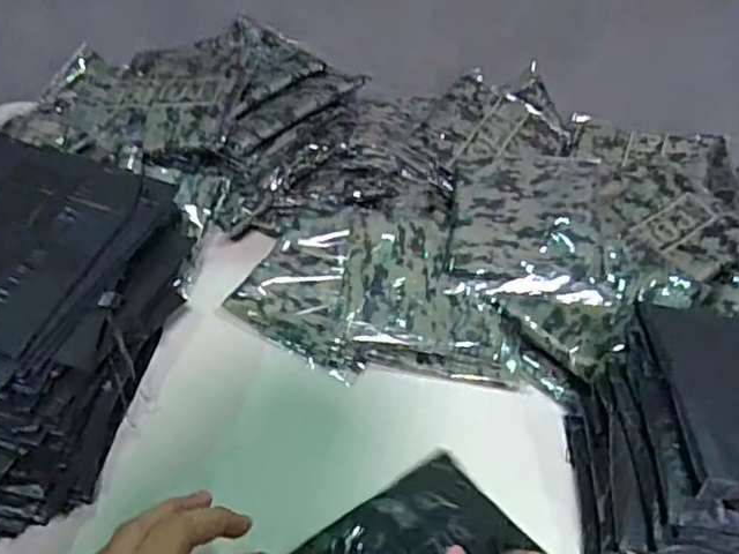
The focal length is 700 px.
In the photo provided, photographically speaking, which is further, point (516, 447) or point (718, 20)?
point (718, 20)

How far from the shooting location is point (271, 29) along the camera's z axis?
27.74 inches

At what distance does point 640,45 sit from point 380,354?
1.361 feet

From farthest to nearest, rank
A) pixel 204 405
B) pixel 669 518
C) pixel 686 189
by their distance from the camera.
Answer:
pixel 686 189 > pixel 204 405 > pixel 669 518

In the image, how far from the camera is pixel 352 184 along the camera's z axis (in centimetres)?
61.5

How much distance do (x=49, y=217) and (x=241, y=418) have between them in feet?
0.60

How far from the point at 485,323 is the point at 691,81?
0.35 m

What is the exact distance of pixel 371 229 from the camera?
577mm

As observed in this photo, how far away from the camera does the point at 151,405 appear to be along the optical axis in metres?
0.48

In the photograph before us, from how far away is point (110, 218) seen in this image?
454 millimetres

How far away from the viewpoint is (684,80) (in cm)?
69.3

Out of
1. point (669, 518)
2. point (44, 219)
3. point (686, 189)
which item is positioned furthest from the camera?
point (686, 189)

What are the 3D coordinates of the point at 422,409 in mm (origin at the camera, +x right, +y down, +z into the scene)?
(39, 98, 520)

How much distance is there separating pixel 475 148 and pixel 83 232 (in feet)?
1.15

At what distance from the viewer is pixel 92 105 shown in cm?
66.1

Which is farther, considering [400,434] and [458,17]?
[458,17]

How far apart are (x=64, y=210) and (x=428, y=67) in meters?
0.41

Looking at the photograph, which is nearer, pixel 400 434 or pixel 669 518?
pixel 669 518

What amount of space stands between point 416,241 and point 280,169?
13.4 cm

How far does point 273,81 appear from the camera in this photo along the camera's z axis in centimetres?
63.7

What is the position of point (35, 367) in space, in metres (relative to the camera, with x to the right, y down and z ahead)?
(-0.175, 0.048, 0.366)

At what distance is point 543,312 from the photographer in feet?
1.79

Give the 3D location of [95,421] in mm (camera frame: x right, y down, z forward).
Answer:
(-166, 88, 422)
